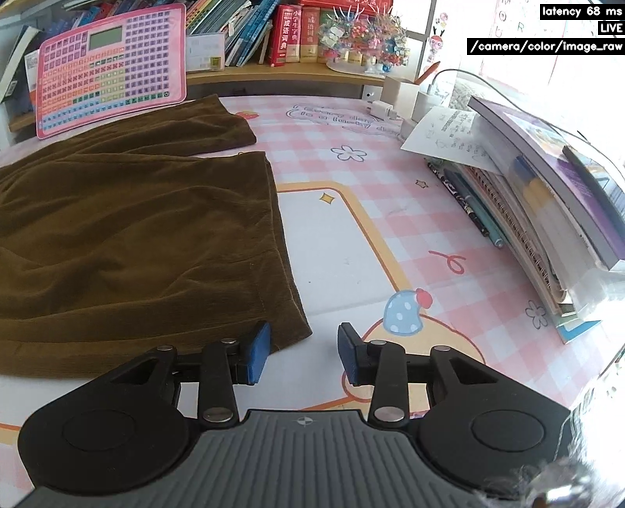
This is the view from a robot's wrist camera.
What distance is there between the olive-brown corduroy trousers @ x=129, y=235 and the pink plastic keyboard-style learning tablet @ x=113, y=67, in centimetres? 41.4
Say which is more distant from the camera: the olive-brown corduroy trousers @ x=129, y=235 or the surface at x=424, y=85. surface at x=424, y=85
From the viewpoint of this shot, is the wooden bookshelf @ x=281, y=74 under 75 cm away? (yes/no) Yes
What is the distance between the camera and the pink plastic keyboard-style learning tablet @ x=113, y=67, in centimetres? 35.0
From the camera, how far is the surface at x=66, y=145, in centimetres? 28.9
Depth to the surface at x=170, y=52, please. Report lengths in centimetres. 37.8
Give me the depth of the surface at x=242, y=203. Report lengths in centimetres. 23.0
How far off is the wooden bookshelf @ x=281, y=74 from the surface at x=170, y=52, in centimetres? 21.4
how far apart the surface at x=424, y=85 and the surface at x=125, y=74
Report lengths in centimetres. 52.9
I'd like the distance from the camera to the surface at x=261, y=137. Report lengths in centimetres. 34.2
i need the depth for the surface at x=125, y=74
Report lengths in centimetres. 36.6
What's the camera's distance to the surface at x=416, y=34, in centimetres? 44.2
